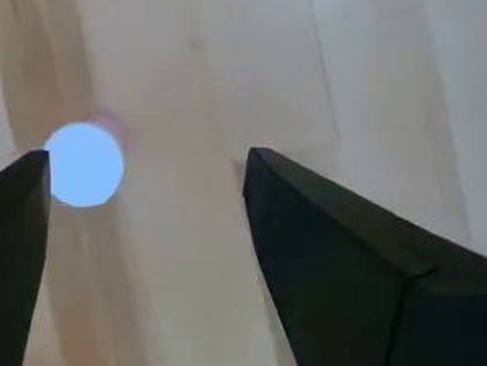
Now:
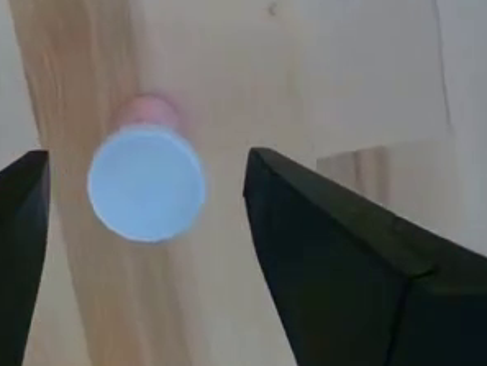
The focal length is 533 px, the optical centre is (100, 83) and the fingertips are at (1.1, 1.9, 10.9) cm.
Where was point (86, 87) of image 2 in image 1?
[51, 107]
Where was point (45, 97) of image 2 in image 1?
[18, 114]
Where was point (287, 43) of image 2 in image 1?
[204, 70]
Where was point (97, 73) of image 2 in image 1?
[60, 95]
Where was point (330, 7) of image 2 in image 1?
[235, 42]
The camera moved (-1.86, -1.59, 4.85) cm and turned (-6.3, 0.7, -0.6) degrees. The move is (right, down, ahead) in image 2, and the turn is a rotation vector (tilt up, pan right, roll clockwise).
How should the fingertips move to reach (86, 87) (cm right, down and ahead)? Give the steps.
In image 1: (51, 107)
Lens distortion: small
With the camera's turn undone = (51, 107) rotated by (6.3, -0.7, 0.6) degrees = (44, 48)
Disparity in x = 44 - 86 = -42 px
Pixels from centre = 44 - 100 = -56 px
Depth = (focal length * move right - pixels from centre * move ahead) / disparity = (533 * (-1.86) - (-56) * 4.85) / (-42) = (-991.38 - (-271.6)) / (-42) = -719.78 / (-42) = 17.1 cm
Right of the camera = (x - centre x) * depth / focal length = (86 - 100) * 17.1 / 533 = -0.4 cm
Down from the camera = (y - centre y) * depth / focal length = (87 - 83) * 17.1 / 533 = 0.1 cm
From the fingertips = (right, down, depth) - fingertips = (-0.4, 0.1, 17.1) - (1.1, 1.9, 10.9) = (-1.5, -1.8, 6.2) cm
Would closing now pinch that exact spot? no
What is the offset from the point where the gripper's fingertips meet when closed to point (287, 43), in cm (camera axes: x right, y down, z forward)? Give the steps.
In image 1: (204, 70)
Lens distortion: small
With the camera's turn undone = (204, 70) rotated by (6.3, -0.7, 0.6) degrees = (199, 12)
Disparity in x = 199 - 287 = -88 px
Pixels from centre = 199 - 100 = 99 px
Depth = (focal length * move right - pixels from centre * move ahead) / disparity = (533 * (-1.86) - 99 * 4.85) / (-88) = (-991.38 - 480.15) / (-88) = -1471.53 / (-88) = 16.7 cm
Right of the camera = (x - centre x) * depth / focal length = (287 - 100) * 16.7 / 533 = 5.9 cm
Down from the camera = (y - centre y) * depth / focal length = (43 - 83) * 16.7 / 533 = -1.3 cm
From the fingertips = (right, down, depth) - fingertips = (5.9, -1.3, 16.7) - (1.1, 1.9, 10.9) = (4.8, -3.2, 5.8) cm
Would closing now pinch that exact spot? no
